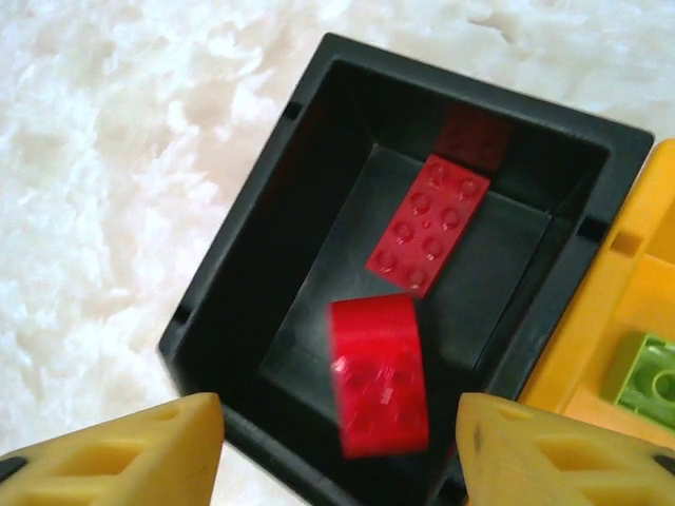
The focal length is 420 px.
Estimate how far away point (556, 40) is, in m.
0.213
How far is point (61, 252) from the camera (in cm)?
28.7
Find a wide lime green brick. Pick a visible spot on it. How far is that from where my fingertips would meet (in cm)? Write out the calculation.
Where the fingertips would meet: at (340, 414), depth ≈ 9.3 cm
Wide lime green brick: at (638, 385), depth ≈ 16.3 cm
Ahead = object depth - fingertip depth = 16.3 - 9.3 = 7.0 cm
Right of the fingertips ≈ 11.9 cm
Down from the fingertips ≈ 1.5 cm
Straight-line distance = √(ahead² + right² + down²) = √(7.0² + 11.9² + 1.5²) = 13.9 cm
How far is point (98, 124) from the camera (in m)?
0.297
